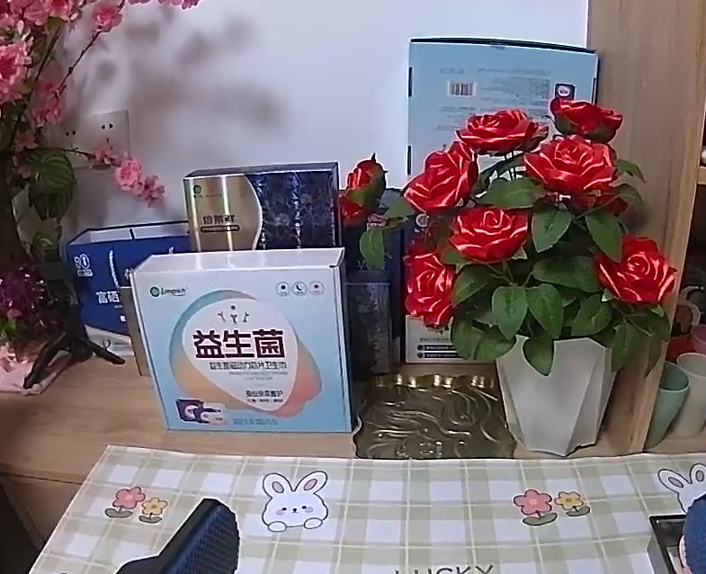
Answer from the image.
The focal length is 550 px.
Between the spot at pixel x=522, y=380 and the spot at pixel x=190, y=443, which is at greater depth?
A: the spot at pixel x=522, y=380
B: the spot at pixel x=190, y=443
Answer: B
is the camera less than 300 mm away from the spot at pixel x=241, y=276
A: No
B: Yes
Answer: A
closer to camera: the spot at pixel x=217, y=341 or the spot at pixel x=658, y=121?
A: the spot at pixel x=658, y=121
B: the spot at pixel x=217, y=341
Answer: A
depth check: the spot at pixel x=554, y=393 vs the spot at pixel x=194, y=327, which is farther
A: the spot at pixel x=194, y=327
B: the spot at pixel x=554, y=393
Answer: A
Roughly how far is the spot at pixel x=217, y=341 from the spot at pixel x=190, y=443 in the actual scene?
A: 103 mm
B: 157 mm
C: 44 mm
D: 67 mm
Answer: B
How much is the distance from the spot at pixel x=554, y=393 to the spot at pixel x=194, y=327?
A: 695 mm
B: 1079 mm
C: 1674 mm
D: 448 mm
Answer: D
